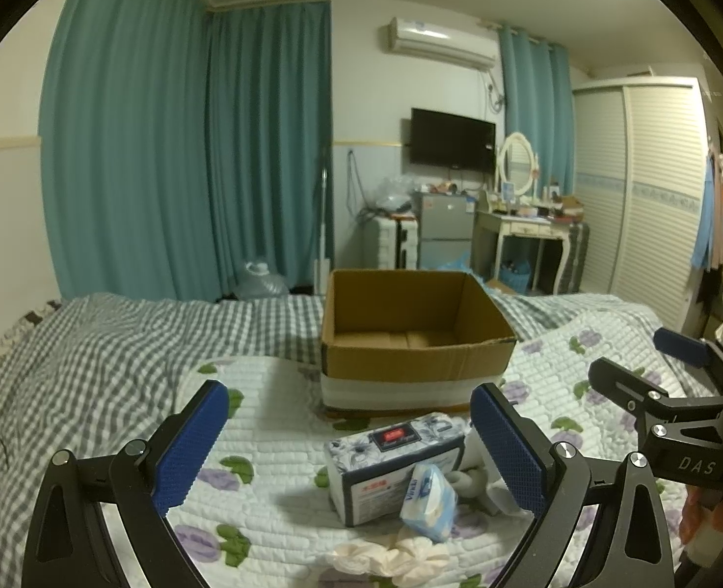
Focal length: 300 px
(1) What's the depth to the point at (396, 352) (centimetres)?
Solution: 28 centimetres.
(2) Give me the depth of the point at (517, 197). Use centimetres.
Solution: 213 centimetres.
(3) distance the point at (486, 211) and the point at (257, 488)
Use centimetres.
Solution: 224 centimetres.
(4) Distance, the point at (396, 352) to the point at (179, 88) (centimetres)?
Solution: 187 centimetres.
